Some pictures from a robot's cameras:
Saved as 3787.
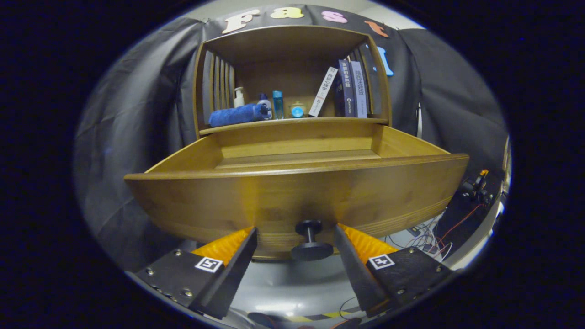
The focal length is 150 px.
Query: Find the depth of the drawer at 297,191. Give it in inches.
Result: Roughly 4.7 in.
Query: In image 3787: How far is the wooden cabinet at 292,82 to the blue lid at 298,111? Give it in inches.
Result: Roughly 14.2 in.
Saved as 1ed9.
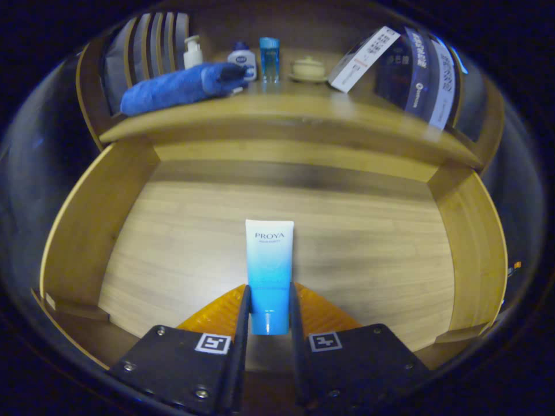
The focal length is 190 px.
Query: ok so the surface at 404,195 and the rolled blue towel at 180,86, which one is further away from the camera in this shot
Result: The surface at 404,195.
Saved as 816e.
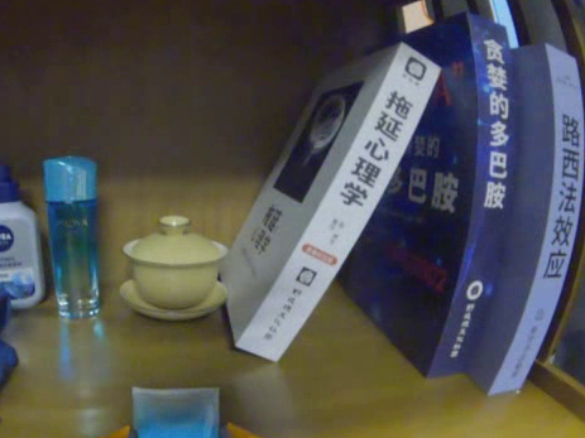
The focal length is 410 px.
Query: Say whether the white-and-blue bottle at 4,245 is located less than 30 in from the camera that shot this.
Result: Yes.
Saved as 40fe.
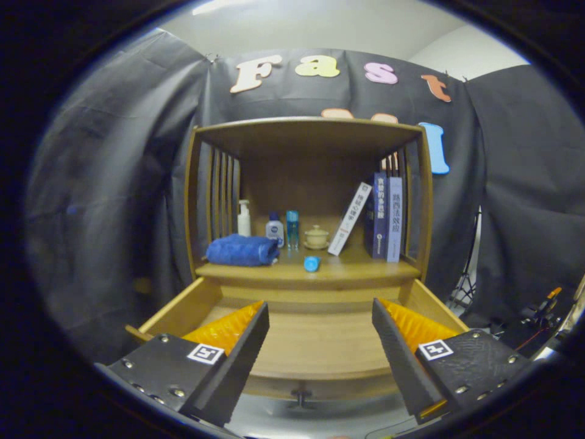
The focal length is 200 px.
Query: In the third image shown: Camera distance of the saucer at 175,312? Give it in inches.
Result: Roughly 11.4 in.
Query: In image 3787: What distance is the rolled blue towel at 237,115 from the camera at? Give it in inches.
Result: Roughly 14.6 in.
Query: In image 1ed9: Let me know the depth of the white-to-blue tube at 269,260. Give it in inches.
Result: Roughly 5.8 in.
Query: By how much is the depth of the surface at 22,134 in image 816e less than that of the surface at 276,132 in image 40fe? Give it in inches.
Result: 5.3 in.
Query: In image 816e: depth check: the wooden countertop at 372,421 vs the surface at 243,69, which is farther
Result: The surface at 243,69.
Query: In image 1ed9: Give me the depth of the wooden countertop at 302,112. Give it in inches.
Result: Roughly 6.0 in.
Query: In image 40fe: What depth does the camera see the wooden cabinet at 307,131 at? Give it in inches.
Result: Roughly 17.2 in.
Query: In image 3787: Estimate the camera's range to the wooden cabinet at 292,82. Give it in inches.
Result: Roughly 22.9 in.
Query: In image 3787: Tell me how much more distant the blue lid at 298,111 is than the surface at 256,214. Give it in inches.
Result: Roughly 9.4 in.
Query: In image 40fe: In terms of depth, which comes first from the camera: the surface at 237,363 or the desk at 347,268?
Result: The surface at 237,363.
